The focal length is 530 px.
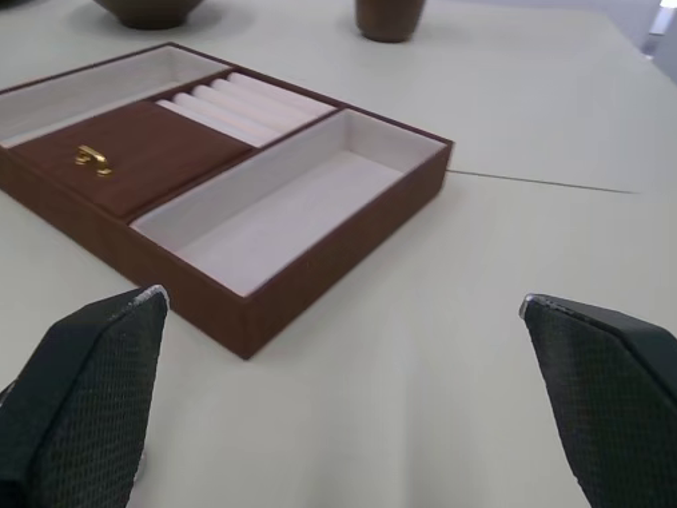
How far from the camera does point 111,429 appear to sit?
0.071m

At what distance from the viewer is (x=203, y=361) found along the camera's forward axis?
19.2 centimetres

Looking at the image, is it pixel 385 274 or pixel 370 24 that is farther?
pixel 370 24

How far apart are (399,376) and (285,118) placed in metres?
0.174

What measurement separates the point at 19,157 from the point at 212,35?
301 mm

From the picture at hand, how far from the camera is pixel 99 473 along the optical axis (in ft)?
0.218

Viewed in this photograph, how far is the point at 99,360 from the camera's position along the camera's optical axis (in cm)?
6.8

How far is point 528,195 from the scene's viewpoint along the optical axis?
0.308m

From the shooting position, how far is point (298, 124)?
0.985 feet

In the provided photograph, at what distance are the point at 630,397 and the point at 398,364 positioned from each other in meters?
0.130

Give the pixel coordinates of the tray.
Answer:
[282, 261]

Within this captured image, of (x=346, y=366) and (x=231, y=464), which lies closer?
(x=231, y=464)

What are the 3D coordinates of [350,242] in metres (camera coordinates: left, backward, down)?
(-0.005, -0.230, -0.005)

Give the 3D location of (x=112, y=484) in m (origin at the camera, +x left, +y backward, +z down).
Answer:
(0.032, -0.071, 0.032)

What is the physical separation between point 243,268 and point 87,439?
0.172 metres

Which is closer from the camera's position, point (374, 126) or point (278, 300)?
point (278, 300)

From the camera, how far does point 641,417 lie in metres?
0.071

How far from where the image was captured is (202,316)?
0.647 ft
